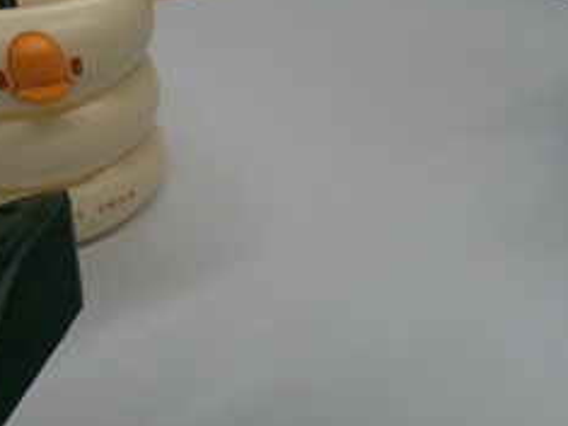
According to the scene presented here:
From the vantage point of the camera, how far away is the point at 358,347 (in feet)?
0.646

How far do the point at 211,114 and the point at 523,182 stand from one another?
0.177 metres

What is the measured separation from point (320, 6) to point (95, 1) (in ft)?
1.028

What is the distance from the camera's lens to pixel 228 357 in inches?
7.46

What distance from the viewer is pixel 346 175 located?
10.72 inches

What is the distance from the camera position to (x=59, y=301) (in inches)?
3.15

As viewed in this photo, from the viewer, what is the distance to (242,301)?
8.18 inches

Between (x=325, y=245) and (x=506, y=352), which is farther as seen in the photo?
(x=325, y=245)

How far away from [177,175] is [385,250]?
0.108m

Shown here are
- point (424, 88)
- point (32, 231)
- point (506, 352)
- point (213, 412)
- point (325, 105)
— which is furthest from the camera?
point (424, 88)

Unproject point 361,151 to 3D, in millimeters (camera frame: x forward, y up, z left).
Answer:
(289, 34, -43)

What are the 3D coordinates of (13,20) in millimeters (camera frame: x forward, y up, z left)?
(157, 59, 83)

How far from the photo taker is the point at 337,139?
29.7 centimetres

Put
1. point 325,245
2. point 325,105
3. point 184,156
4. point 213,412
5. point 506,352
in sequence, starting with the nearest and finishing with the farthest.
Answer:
point 213,412
point 506,352
point 325,245
point 184,156
point 325,105

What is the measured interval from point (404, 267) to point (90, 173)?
135 millimetres

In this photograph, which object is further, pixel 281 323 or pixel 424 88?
pixel 424 88

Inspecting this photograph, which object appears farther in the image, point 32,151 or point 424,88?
point 424,88

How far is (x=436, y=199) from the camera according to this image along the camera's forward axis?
0.264 meters

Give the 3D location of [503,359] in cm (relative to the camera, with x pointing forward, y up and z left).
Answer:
(19.8, -5.4, -8.2)

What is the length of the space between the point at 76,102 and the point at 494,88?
0.287m

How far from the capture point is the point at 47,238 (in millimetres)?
77

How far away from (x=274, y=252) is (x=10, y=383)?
162mm

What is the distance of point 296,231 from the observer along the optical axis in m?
0.239
